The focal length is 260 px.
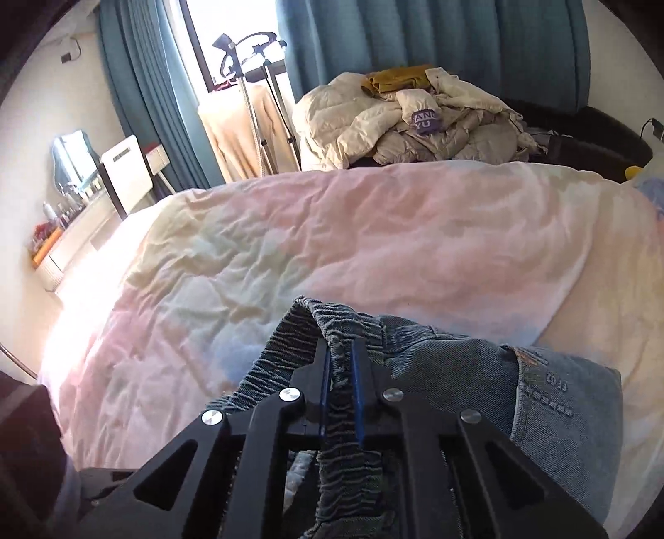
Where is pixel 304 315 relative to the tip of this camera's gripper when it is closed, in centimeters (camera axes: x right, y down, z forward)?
(-2.0, -1.5, 1.8)

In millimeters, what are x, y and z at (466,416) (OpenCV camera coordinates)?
(40, 43, 63)

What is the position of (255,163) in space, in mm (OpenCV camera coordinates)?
(-428, -595, 1178)

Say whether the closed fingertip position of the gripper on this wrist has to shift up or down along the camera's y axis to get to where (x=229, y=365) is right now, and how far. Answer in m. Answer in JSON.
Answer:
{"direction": "down", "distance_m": 0.052}

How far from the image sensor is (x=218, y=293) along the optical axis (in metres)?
0.301

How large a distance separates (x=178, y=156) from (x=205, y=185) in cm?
30.2

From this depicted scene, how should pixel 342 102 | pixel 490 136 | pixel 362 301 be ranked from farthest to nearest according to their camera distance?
pixel 342 102 → pixel 490 136 → pixel 362 301

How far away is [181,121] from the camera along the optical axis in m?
1.118

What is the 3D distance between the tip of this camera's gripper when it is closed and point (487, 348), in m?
0.099

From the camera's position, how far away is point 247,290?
296mm

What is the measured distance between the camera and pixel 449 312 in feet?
0.733

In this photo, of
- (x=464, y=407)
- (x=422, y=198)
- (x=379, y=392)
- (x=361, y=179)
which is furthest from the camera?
(x=361, y=179)

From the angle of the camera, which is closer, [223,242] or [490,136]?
[223,242]

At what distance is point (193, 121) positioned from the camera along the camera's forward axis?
1144 millimetres

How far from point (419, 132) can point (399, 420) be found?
0.847 meters

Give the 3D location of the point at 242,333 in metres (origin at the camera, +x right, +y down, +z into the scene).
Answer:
(-0.103, 0.060, 0.258)

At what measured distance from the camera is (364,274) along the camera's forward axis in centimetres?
27.6

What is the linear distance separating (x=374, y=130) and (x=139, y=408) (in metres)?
0.908

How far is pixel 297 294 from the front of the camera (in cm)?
28.0

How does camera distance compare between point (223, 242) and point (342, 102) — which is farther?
point (342, 102)

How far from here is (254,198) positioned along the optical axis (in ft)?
1.302

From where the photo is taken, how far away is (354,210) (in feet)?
1.109

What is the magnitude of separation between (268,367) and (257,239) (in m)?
0.243

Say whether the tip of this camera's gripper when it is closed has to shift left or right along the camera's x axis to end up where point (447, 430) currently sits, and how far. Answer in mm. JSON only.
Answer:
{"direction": "right", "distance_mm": 31}

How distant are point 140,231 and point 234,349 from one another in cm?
40.4

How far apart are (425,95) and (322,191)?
24.31 inches
